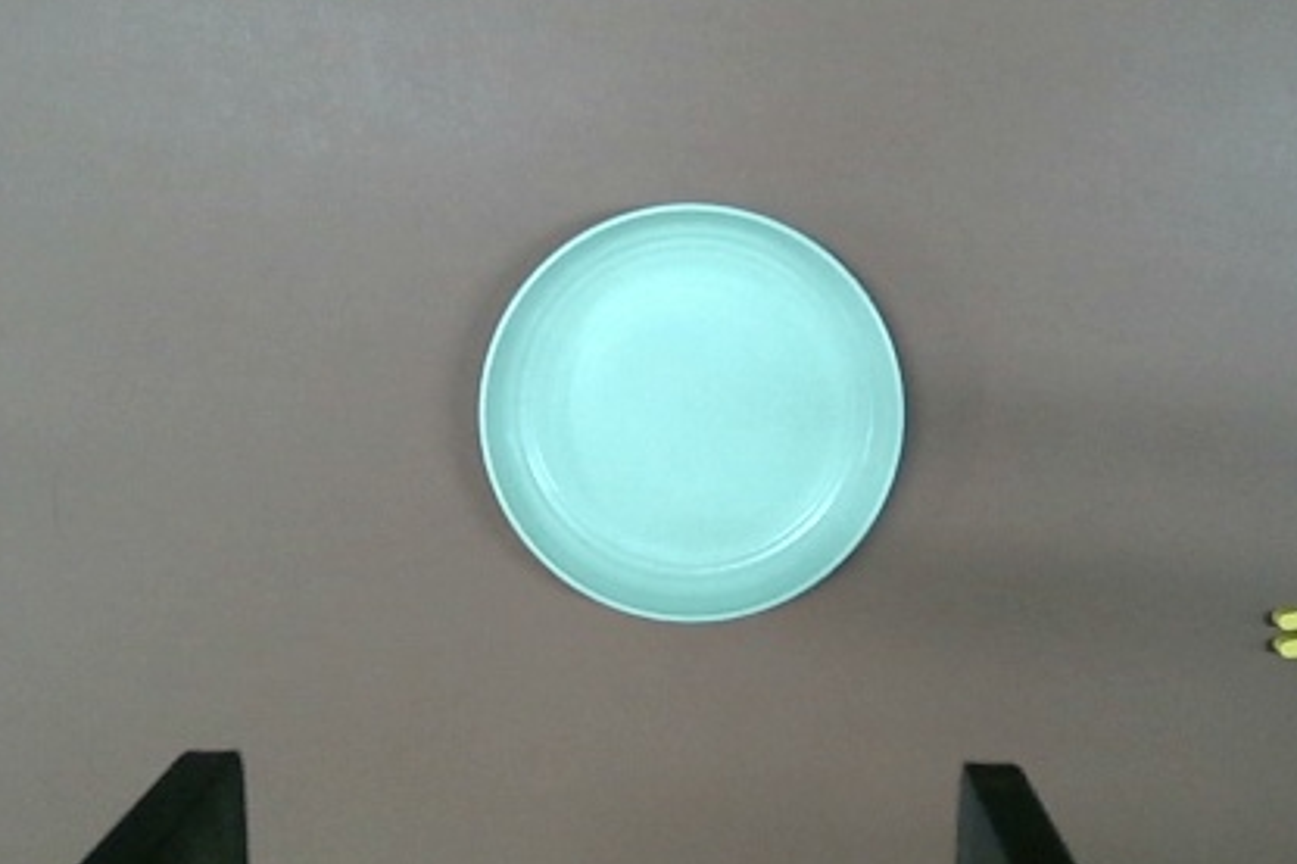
Q: What is the depth value of the green plate? Answer in cm. Round it. Don't use digits.
A: fifty-nine centimetres
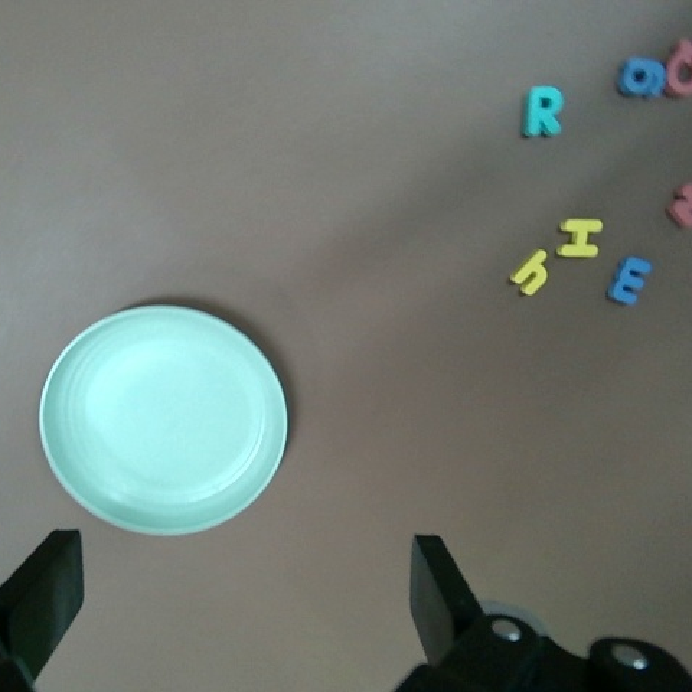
Q: What is the depth value of the green plate? Answer in cm. Round it. Don't use digits.
A: forty-eight centimetres
